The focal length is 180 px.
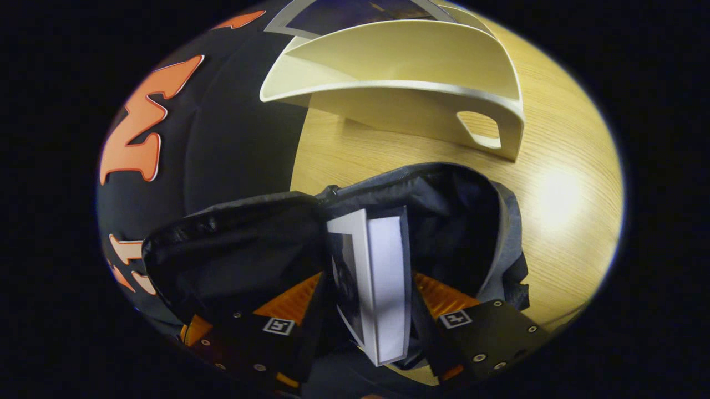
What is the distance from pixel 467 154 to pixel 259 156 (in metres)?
0.501

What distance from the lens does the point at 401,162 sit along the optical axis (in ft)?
0.793

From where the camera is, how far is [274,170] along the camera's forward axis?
19.41 inches

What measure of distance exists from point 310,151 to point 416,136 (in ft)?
1.054

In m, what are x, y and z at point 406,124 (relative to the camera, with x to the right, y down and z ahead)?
(0.055, -0.096, 0.167)

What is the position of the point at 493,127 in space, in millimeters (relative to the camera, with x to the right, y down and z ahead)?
(150, -96, 132)

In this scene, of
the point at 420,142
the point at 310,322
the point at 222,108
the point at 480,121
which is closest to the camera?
the point at 310,322

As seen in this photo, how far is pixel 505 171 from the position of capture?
0.443 feet

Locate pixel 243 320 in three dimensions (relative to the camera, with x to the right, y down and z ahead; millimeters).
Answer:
(-53, 61, 52)

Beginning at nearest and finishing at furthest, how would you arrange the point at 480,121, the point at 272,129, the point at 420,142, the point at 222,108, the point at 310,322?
1. the point at 310,322
2. the point at 480,121
3. the point at 420,142
4. the point at 222,108
5. the point at 272,129

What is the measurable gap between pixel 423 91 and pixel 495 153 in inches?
5.46

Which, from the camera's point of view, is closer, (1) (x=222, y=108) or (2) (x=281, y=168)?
(1) (x=222, y=108)

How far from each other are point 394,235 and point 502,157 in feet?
0.538

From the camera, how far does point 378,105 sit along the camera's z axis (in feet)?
0.379

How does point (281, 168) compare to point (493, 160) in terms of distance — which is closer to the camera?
point (493, 160)

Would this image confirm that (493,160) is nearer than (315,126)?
Yes

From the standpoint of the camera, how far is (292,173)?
1.763ft

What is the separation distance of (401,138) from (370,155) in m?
0.068

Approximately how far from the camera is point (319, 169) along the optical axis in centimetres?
41.4

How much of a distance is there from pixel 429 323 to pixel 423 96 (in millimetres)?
126

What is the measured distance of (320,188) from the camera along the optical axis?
410mm

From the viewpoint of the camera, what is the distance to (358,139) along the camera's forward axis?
1.011 feet

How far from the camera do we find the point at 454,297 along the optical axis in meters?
0.079
